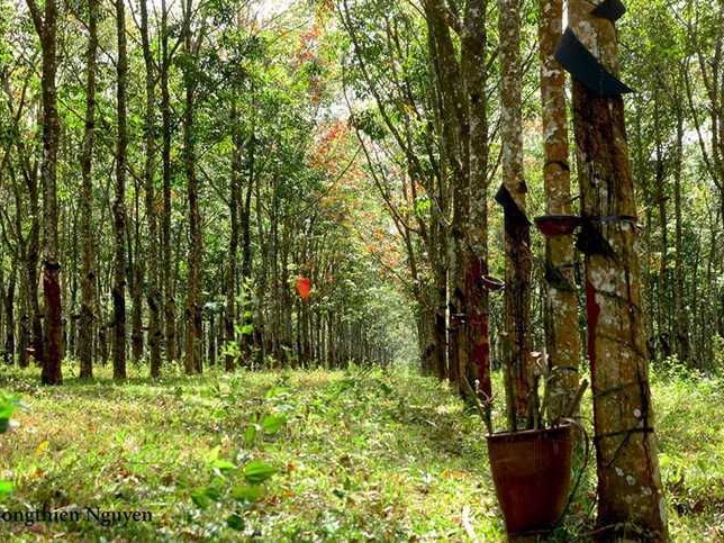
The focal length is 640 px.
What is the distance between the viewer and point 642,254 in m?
26.6

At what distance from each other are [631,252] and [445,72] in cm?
873

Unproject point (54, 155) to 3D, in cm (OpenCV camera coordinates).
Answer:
(-547, -206, 1136)

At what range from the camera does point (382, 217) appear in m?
32.5

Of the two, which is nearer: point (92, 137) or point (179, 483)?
point (179, 483)

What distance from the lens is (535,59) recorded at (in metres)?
17.3

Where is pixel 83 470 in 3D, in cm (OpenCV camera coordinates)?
(-199, 142, 458)

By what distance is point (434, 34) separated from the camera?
12433mm

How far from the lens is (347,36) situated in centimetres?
1645

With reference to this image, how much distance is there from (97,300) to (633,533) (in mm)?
24068

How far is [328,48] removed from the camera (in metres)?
17.2

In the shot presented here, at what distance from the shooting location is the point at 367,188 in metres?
27.7

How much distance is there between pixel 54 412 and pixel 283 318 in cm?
2161

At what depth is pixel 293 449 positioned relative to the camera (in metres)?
6.57

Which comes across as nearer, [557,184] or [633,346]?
[633,346]

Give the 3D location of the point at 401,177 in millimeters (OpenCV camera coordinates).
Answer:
(1463, -3471, 23717)

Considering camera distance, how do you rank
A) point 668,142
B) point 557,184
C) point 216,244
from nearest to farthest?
point 557,184 < point 668,142 < point 216,244

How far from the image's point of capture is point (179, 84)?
1871 centimetres

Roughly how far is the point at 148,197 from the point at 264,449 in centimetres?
1152

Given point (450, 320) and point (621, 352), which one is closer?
point (621, 352)

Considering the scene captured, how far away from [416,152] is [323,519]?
1634cm

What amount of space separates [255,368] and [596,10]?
18.1m

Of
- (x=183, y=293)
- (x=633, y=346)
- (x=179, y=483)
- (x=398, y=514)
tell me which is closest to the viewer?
(x=179, y=483)
